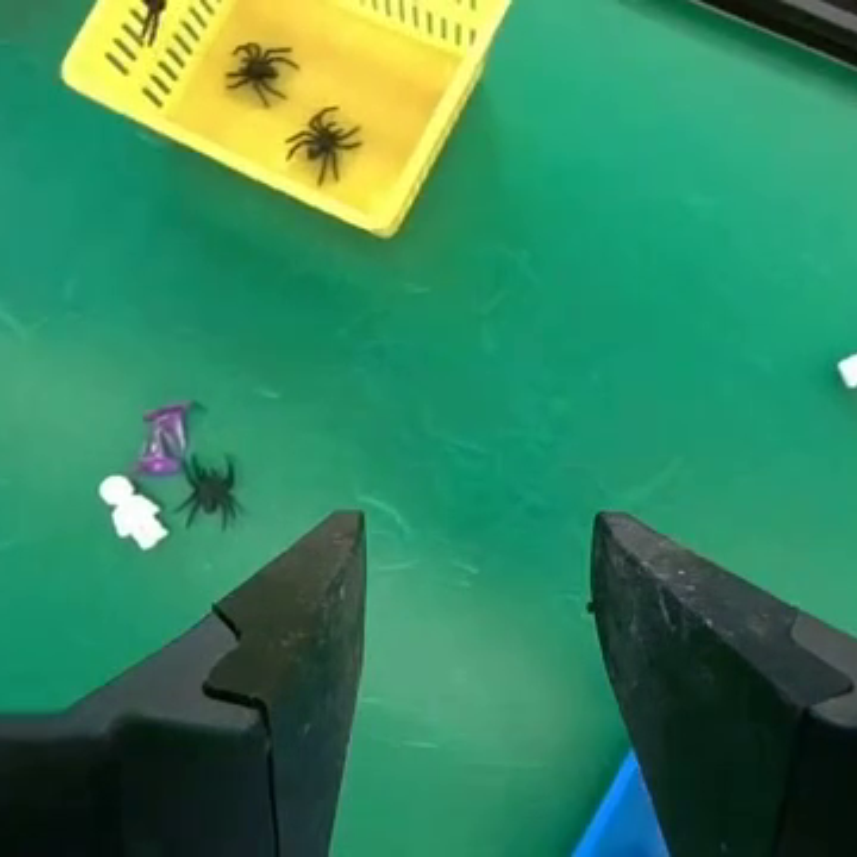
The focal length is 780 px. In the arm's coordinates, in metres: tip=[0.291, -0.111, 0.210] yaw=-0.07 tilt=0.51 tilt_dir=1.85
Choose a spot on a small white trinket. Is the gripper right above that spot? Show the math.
Small white trinket: at (134, 513)
Spot straight below the gripper: (547, 532)
Error right in the image ≈ -0.178 m
Error up in the image ≈ 0.007 m
Image right, in the arm's axes = (cos(yaw), sin(yaw)) = (cos(-0.07), sin(-0.07)) = (0.998, -0.070)
Image up, in the arm's axes = (-sin(yaw), cos(yaw)) = (0.070, 0.998)
Move = error right · image right + error up · image up = -0.178 · (0.998, -0.070) + 0.007 · (0.070, 0.998) = (-0.177, 0.019) m
Goal = tip + move = (0.291, -0.111) + (-0.177, 0.019) = (0.114, -0.092) m
Length of the move = √((-0.177)² + 0.019²) = 0.178 m
Lined up (within 0.02 m)? 0.178 ≥ 0.02, so no
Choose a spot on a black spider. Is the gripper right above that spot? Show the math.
Black spider: at (320, 139)
Spot straight below the gripper: (547, 532)
Error right in the image ≈ -0.097 m
Error up in the image ≈ 0.173 m
Image right, in the arm's axes = (cos(yaw), sin(yaw)) = (cos(-0.07), sin(-0.07)) = (0.998, -0.070)
Image up, in the arm's axes = (-sin(yaw), cos(yaw)) = (0.070, 0.998)
Move = error right · image right + error up · image up = -0.097 · (0.998, -0.070) + 0.173 · (0.070, 0.998) = (-0.085, 0.179) m
Goal = tip + move = (0.291, -0.111) + (-0.085, 0.179) = (0.206, 0.068) m
Length of the move = √((-0.085)² + 0.179²) = 0.198 m
Lined up (within 0.02 m)? 0.198 ≥ 0.02, so no
